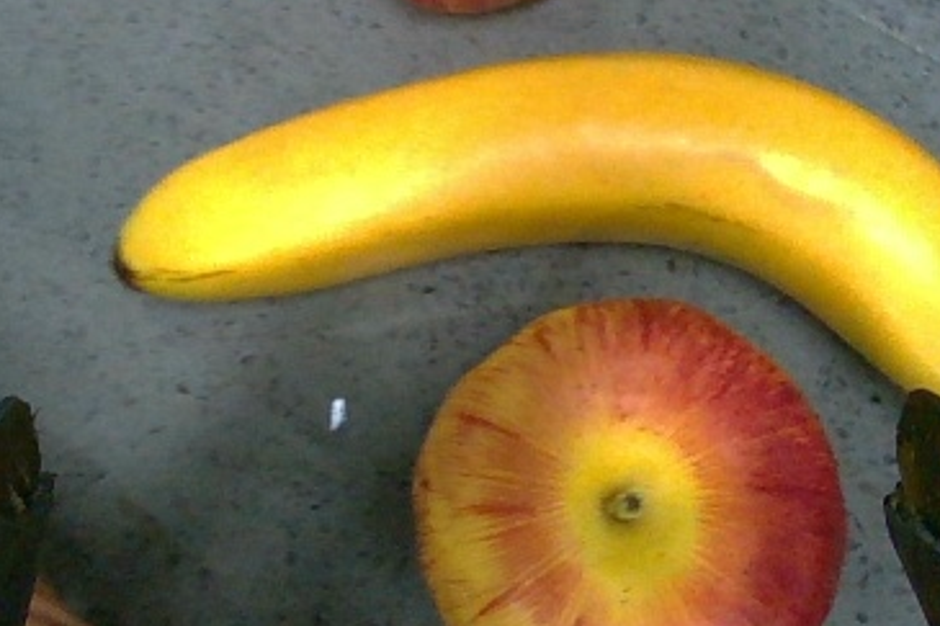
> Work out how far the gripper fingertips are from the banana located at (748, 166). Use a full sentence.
The Euclidean distance from the gripper fingertips to the banana located at (748, 166) is 12.1 cm.
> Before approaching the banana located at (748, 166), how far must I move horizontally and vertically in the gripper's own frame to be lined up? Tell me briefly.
Shift 6.7 cm to the right and 2.5 cm down.
